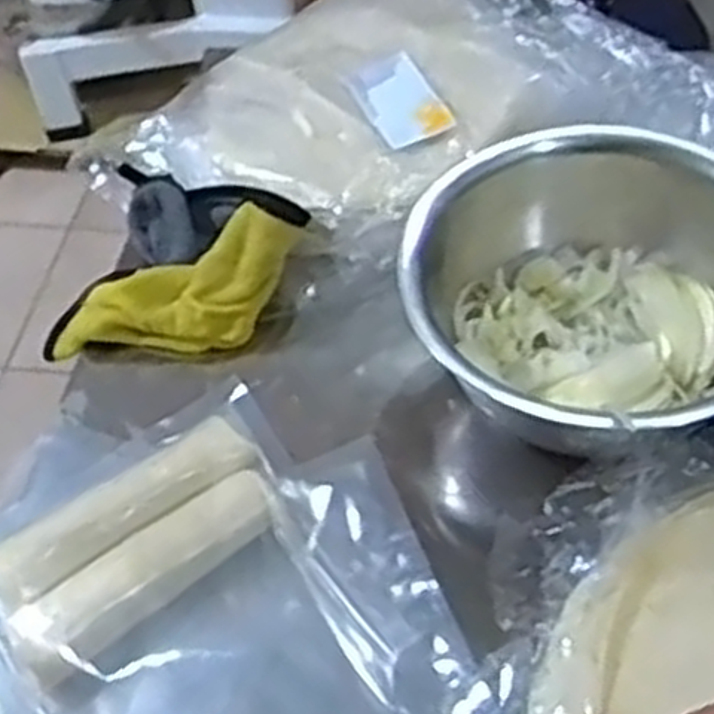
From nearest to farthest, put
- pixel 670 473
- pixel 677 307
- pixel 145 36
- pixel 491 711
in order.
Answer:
pixel 491 711, pixel 670 473, pixel 677 307, pixel 145 36

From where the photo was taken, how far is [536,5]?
791 mm

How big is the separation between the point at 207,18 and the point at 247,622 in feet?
4.46

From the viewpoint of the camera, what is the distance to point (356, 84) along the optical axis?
713 mm

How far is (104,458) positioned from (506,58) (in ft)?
1.16

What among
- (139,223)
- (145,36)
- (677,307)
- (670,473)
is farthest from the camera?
(145,36)

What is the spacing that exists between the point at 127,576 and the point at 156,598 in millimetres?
17

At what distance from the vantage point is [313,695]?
19.40 inches

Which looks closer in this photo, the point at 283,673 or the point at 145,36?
the point at 283,673

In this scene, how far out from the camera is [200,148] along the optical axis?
702 millimetres

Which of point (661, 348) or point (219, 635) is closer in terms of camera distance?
point (219, 635)

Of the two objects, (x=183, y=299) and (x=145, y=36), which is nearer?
(x=183, y=299)

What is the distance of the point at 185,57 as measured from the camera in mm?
1740

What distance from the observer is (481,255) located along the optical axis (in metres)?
0.60

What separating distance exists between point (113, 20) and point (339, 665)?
150.1cm

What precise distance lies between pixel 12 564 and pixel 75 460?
0.280ft

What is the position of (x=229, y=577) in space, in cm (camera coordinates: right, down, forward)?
(-5.9, 10.2, 50.8)

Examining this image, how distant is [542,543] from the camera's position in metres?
0.53

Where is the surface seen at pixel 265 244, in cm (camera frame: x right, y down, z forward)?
(-5.1, -6.3, 62.3)

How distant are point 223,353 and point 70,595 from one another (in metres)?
0.18

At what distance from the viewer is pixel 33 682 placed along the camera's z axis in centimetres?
48.8

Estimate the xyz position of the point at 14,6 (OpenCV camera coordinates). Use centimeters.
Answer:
(-51.7, -52.7, 168.3)

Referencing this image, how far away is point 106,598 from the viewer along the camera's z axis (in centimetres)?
50.1
